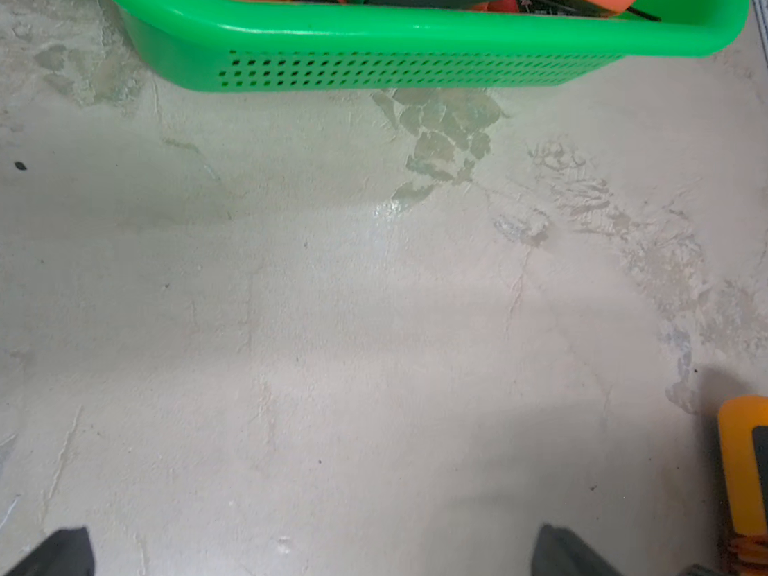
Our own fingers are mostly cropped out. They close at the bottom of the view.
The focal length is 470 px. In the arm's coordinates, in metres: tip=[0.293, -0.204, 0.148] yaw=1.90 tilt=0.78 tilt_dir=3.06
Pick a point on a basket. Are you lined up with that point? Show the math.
Basket: at (390, 35)
Going straight down, the gripper lands at: (216, 475)
Error right in the image ≈ 0.041 m
Error up in the image ≈ 0.152 m
Image right, in the arm's axes = (cos(yaw), sin(yaw)) = (cos(1.90), sin(1.90)) = (-0.323, 0.946)
Image up, in the arm's axes = (-sin(yaw), cos(yaw)) = (-0.946, -0.323)
Move = error right × image right + error up × image up = 0.041 × (-0.323, 0.946) + 0.152 × (-0.946, -0.323) = (-0.157, -0.010) m
New position = tip + move = (0.293, -0.204) + (-0.157, -0.010) = (0.136, -0.214) m
Length of the move = √((-0.157)² + (-0.010)²) = 0.157 m
Lined up (within 0.02 m)? 0.157 ≥ 0.02, so no
